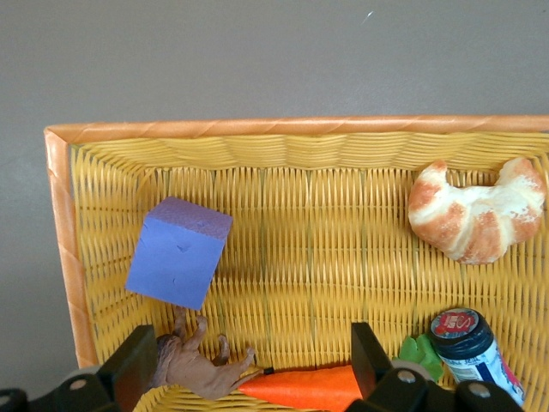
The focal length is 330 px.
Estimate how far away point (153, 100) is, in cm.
29.8
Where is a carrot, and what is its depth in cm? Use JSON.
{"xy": [300, 388], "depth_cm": 30.2}
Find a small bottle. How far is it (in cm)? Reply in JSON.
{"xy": [468, 340], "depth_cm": 27.0}
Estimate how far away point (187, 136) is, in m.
0.229
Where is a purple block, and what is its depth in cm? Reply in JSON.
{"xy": [178, 251], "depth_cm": 23.9}
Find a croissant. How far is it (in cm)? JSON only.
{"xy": [477, 210], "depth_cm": 25.2}
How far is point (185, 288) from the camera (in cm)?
24.7
